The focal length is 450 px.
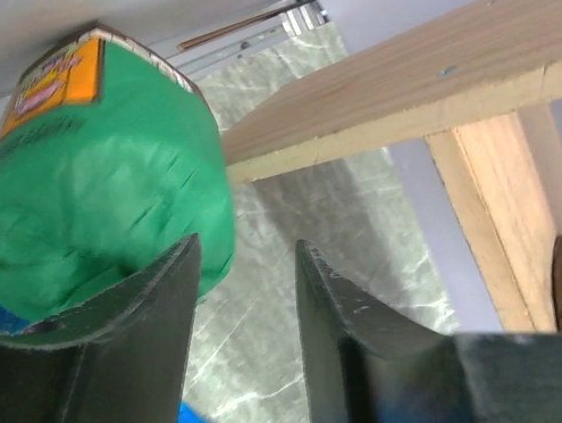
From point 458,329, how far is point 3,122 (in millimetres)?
664

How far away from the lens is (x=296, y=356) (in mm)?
409

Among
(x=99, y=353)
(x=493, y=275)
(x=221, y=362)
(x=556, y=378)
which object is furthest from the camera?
(x=221, y=362)

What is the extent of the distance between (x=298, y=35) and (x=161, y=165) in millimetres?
364

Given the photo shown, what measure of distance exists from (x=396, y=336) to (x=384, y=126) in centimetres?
14.3

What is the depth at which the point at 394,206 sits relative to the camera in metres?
0.59

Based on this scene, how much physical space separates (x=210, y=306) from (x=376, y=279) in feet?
0.81

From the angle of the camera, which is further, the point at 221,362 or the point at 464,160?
the point at 221,362

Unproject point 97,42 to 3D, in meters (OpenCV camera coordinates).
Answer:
(-0.082, -0.075, 0.192)

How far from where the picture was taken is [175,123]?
18.7 cm

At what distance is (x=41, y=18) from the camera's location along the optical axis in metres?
0.17

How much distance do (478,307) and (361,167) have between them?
28.9 centimetres

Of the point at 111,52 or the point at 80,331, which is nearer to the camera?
the point at 80,331

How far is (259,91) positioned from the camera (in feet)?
1.39

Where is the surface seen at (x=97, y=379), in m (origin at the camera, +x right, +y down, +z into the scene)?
(-0.026, 0.023, 0.061)

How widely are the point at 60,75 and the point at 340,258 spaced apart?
0.35m

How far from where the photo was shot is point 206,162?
0.623 feet

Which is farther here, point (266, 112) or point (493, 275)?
point (266, 112)

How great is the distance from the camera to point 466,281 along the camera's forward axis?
25.15 inches

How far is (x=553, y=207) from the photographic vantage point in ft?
0.97

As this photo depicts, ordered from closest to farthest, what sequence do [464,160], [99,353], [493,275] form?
[99,353] < [464,160] < [493,275]

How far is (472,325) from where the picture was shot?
0.67m

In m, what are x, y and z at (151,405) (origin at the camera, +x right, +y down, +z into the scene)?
(-0.026, 0.039, 0.089)
